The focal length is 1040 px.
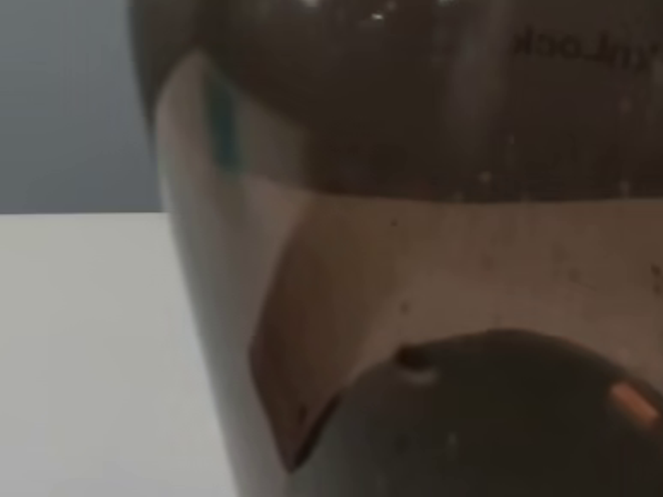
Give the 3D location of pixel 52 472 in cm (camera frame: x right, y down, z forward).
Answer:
(-7.7, 6.2, 29.2)

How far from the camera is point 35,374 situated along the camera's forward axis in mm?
320

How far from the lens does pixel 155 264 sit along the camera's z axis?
354mm

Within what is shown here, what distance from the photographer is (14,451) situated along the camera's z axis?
298mm

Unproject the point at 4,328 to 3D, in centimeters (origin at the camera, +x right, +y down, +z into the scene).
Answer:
(-10.3, 2.5, 33.6)

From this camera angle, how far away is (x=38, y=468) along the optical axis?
0.29m

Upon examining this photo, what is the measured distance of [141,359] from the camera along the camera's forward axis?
322 millimetres

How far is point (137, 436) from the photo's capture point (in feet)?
0.98

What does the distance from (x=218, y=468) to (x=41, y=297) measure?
3.68 inches

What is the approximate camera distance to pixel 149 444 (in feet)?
0.98

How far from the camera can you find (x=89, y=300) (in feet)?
1.12
